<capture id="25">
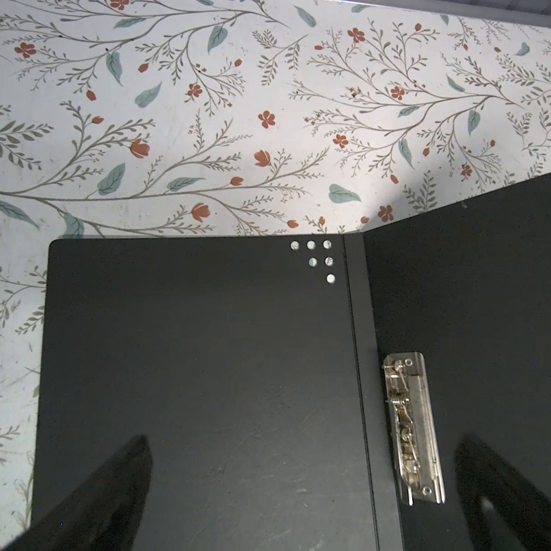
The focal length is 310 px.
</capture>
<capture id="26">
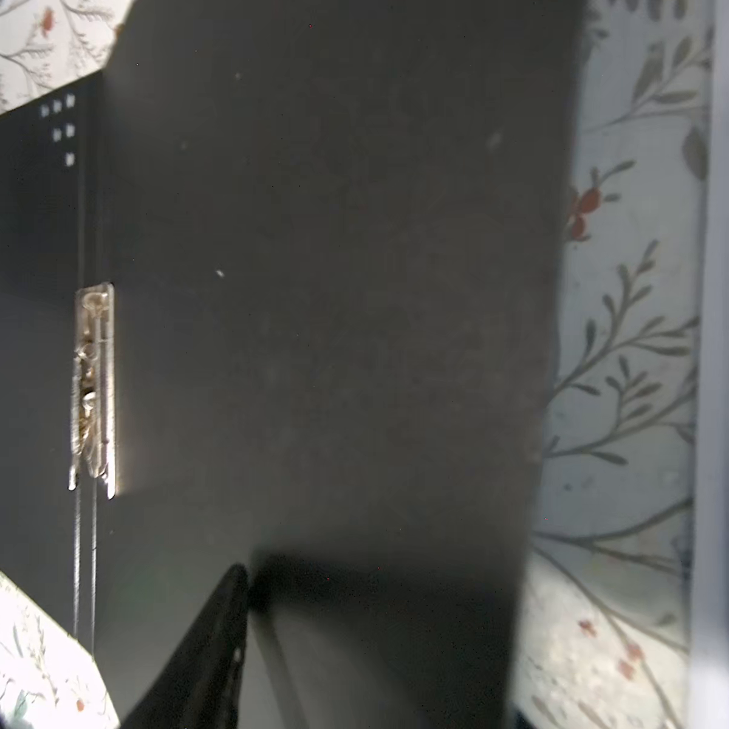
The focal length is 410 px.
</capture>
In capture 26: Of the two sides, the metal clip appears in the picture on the left.
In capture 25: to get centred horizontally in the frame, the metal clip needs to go left.
